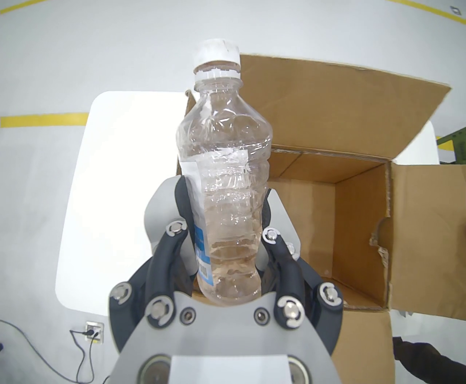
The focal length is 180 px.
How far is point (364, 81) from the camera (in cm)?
19.1
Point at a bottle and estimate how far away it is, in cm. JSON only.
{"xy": [224, 140], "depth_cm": 10.1}
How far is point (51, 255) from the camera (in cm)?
97.1
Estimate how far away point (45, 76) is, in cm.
118.7
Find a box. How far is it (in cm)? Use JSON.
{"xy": [382, 230], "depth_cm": 27.7}
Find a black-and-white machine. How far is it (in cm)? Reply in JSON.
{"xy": [157, 323], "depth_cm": 5.7}
